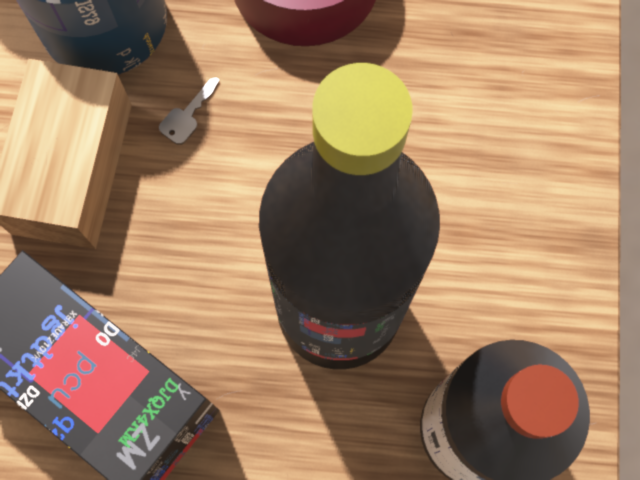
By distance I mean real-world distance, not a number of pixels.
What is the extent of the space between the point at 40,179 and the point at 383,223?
0.27 metres

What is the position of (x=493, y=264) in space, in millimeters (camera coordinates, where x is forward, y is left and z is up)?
(576, -107, -15)

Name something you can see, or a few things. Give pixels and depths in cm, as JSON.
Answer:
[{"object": "block", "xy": [62, 153], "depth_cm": 54.4}, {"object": "bottle", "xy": [506, 415], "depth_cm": 39.6}]

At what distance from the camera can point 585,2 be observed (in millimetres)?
624

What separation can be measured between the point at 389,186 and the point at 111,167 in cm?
30.8

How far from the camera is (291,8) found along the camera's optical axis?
1.866 ft

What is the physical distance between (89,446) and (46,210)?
0.14m

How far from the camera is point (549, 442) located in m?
0.41

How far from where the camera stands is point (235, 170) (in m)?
0.59

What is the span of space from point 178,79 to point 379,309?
0.28 meters

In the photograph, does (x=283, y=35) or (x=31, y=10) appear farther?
(x=283, y=35)

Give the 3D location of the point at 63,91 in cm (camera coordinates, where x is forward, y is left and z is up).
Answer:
(55.5, 15.3, 8.9)

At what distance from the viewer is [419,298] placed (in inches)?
22.43

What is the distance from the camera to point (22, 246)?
1.895ft

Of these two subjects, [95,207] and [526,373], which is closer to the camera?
[526,373]

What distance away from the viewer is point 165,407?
0.48 metres

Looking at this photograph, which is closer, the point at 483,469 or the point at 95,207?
the point at 483,469

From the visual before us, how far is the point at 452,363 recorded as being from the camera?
1.834 ft
